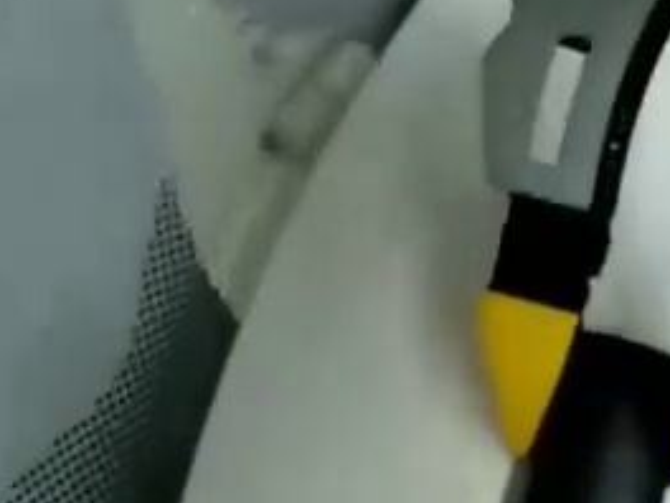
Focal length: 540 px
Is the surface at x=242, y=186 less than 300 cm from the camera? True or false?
true

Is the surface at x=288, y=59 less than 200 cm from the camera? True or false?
true

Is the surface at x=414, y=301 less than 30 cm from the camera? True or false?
true

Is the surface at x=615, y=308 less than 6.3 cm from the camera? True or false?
false

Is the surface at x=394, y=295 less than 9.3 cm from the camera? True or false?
false

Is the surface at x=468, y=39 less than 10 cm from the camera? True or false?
false

